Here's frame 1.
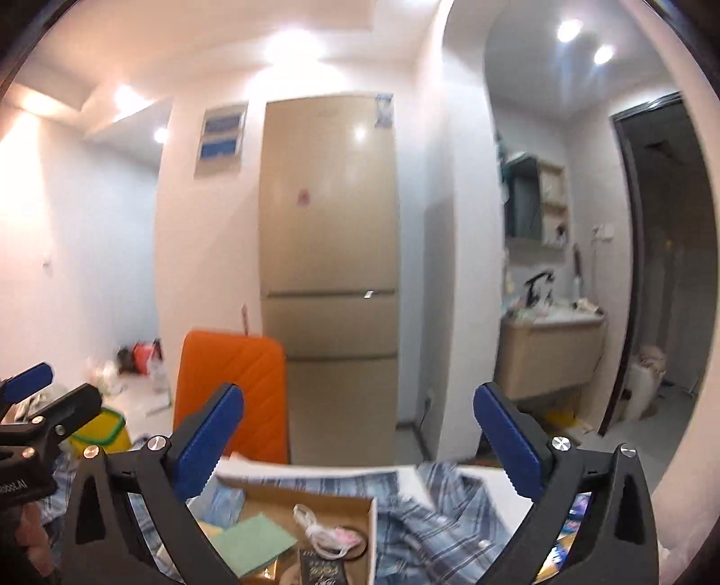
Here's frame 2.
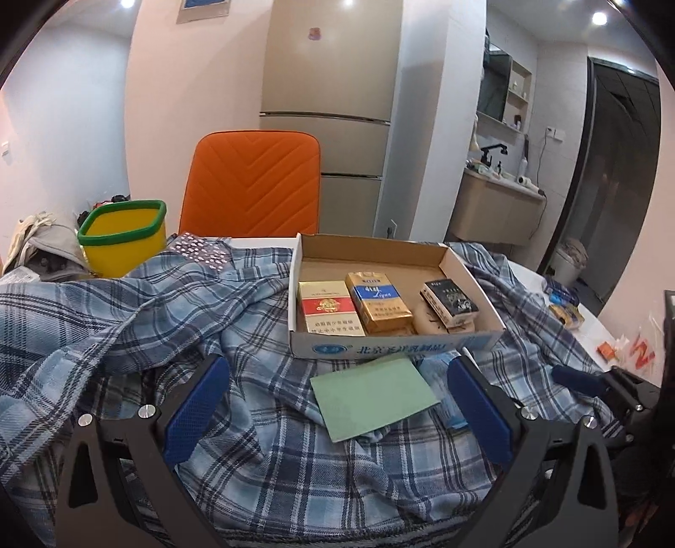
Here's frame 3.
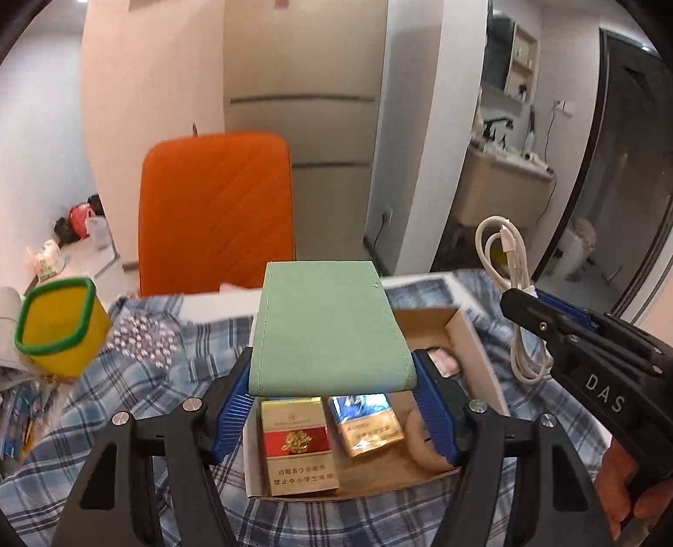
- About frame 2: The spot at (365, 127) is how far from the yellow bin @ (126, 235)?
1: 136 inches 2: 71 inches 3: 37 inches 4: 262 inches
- 3: 37 inches
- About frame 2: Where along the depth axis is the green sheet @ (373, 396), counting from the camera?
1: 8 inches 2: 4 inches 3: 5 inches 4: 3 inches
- 1: 8 inches
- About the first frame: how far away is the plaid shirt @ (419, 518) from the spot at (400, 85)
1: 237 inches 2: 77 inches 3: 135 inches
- 2: 77 inches
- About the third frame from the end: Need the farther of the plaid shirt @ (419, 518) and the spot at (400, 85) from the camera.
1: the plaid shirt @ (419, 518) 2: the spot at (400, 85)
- 2: the spot at (400, 85)
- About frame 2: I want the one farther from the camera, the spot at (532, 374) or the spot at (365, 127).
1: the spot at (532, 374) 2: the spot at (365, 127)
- 2: the spot at (365, 127)
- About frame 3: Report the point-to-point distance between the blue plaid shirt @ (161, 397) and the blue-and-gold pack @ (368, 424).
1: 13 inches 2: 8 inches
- 2: 8 inches
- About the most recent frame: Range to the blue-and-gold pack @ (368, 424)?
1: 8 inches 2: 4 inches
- 1: 8 inches
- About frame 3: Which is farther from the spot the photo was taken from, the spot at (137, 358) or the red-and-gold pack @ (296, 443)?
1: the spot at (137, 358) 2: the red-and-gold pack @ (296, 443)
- 1: the spot at (137, 358)
